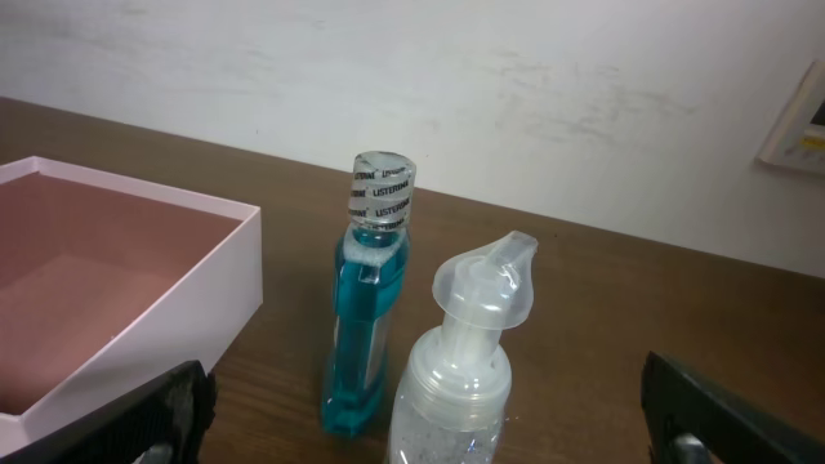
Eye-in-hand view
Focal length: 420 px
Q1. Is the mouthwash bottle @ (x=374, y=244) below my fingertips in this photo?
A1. no

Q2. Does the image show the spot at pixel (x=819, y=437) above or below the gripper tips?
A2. below

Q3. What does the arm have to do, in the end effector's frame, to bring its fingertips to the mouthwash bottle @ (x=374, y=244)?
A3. 0.7 inches left, 0.9 inches down, 4.6 inches forward

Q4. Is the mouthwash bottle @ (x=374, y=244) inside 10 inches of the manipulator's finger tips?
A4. yes

